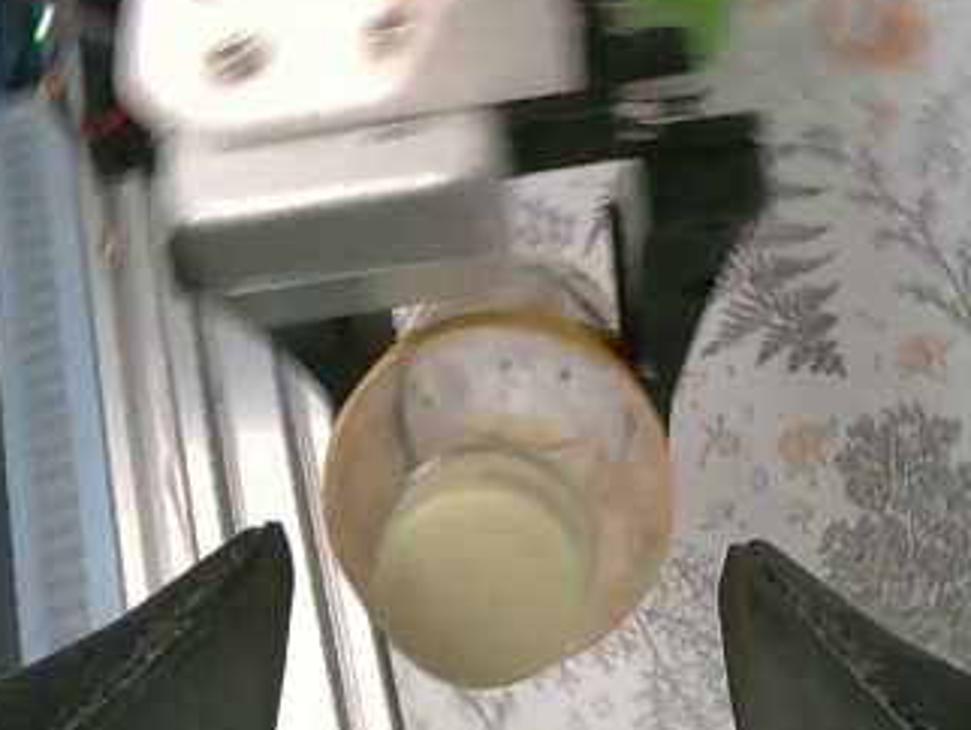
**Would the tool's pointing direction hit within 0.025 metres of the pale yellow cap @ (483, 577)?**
yes

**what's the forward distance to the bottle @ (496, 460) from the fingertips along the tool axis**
2.1 centimetres

